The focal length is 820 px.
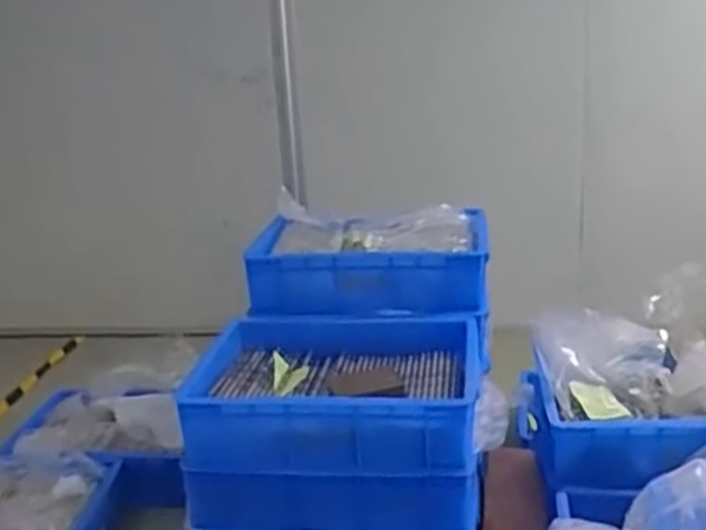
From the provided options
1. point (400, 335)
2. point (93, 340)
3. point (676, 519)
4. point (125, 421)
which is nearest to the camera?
point (676, 519)

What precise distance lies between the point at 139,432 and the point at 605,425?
95.9cm

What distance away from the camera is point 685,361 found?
4.006 ft

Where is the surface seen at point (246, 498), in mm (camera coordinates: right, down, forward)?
(-152, 334, 1167)

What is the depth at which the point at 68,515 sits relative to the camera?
4.771ft

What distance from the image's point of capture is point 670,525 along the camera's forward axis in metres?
0.810

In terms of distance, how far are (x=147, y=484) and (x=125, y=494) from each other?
0.151 ft

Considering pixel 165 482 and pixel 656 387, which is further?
pixel 165 482

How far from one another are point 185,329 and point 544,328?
56.08 inches

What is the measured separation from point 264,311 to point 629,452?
2.104 feet

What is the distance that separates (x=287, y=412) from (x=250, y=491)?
13.9cm

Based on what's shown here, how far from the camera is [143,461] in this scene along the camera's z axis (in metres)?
1.647

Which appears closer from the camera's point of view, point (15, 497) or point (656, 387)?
point (656, 387)

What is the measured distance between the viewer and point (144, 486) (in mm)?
1611

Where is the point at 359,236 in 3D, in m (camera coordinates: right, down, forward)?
(0.013, -0.053, 1.510)

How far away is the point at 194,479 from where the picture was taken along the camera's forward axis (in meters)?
1.172

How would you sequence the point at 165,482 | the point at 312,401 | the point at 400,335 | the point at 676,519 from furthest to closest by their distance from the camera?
the point at 165,482, the point at 400,335, the point at 312,401, the point at 676,519

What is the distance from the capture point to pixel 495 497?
1398 millimetres

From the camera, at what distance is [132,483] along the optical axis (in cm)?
161.7

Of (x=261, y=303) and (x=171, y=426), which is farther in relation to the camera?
(x=171, y=426)

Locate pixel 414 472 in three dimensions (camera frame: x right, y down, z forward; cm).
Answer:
(8.1, 27.6, 108.6)

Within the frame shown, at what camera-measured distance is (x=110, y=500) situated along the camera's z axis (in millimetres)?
1561

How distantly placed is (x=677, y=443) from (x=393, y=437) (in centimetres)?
41.1
